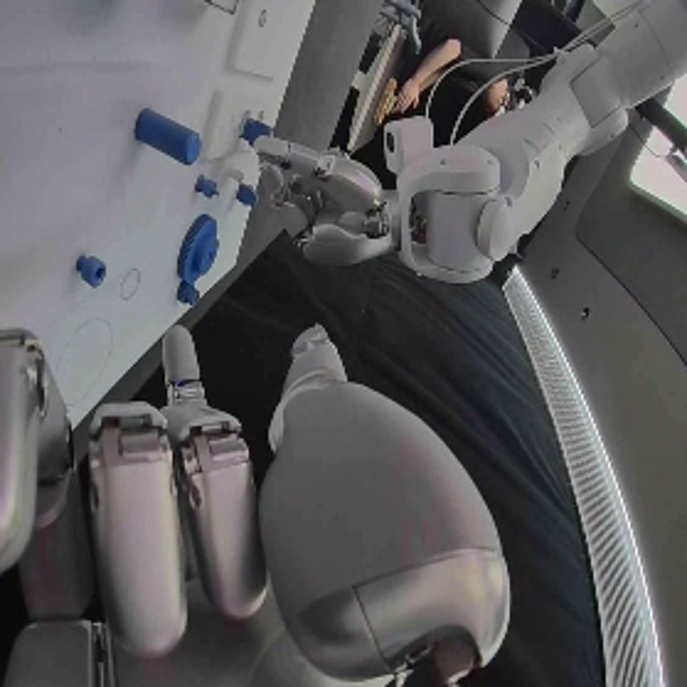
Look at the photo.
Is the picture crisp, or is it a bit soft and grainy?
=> A bit soft and grainy
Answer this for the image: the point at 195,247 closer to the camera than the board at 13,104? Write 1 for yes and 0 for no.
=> 0
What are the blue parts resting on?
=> A white board or tabletop
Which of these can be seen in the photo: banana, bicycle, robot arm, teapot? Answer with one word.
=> Arm
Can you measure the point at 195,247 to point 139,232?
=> 9.3 cm
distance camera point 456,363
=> 155.8 cm
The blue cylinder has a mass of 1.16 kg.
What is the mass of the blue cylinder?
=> 1.16 kg
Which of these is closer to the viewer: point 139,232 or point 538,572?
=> point 139,232
